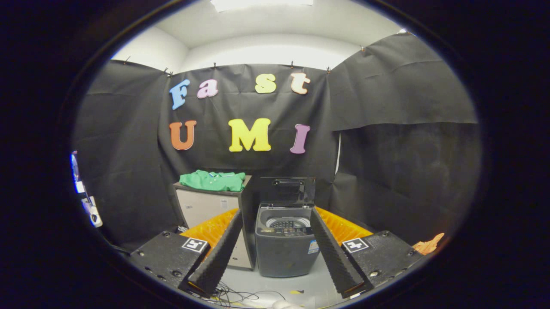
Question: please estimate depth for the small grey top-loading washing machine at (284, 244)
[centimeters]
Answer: ~53.2 cm

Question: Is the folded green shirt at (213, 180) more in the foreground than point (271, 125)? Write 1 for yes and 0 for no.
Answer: 1

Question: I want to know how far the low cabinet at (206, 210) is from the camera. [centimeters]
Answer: ~57.7 cm

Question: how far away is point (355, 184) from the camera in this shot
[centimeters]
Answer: ~89.6 cm

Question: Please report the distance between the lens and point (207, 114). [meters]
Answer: ~1.082 m

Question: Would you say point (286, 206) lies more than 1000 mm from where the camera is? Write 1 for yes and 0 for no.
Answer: 0

